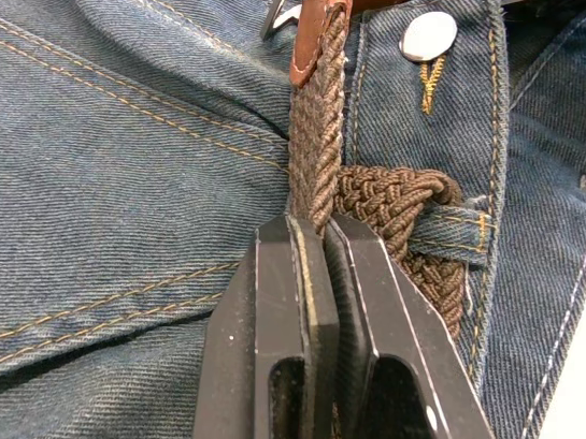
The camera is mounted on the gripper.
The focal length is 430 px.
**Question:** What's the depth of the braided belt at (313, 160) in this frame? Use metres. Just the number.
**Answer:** 0.09

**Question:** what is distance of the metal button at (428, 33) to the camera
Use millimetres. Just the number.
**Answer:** 108

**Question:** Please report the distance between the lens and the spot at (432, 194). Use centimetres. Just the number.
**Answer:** 10

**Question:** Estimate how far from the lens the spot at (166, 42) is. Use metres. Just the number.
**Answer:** 0.13

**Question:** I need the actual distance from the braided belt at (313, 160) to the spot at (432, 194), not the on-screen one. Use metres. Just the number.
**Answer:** 0.03

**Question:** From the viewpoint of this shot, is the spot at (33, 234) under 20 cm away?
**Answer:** yes

